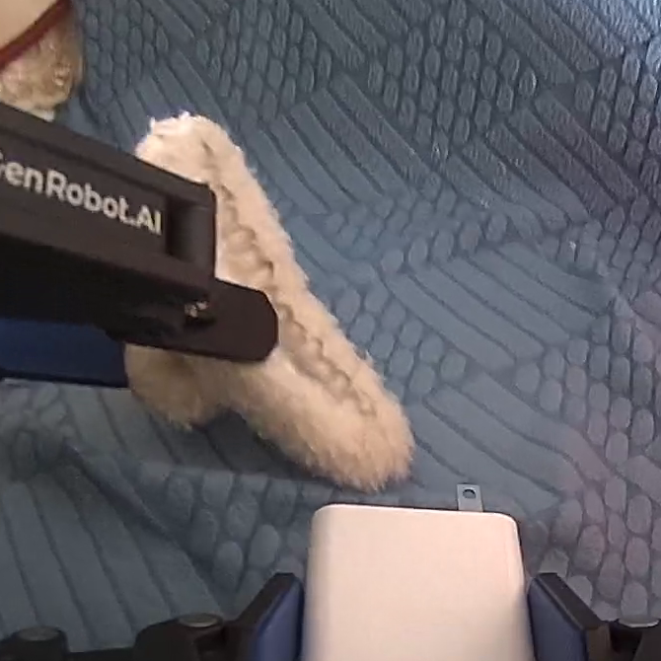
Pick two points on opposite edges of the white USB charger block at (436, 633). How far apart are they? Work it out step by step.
Actual span ≈ 3.9 cm
Endpoints: (304, 626), (531, 638)
Apparent span = √((531 − 304)² + (638 − 626)²) = 227 px
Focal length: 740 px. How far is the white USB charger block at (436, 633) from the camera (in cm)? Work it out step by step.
Distance = focal length × actual span ÷ apparent span = 740 × 3.9 ÷ 227 = 12.7 cm
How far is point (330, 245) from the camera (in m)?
0.28
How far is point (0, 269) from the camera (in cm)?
9.2
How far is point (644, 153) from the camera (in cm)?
27.7
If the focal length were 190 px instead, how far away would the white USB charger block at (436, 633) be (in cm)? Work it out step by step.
Distance = focal length × actual span ÷ apparent span = 190 × 3.9 ÷ 227 = 3.3 cm
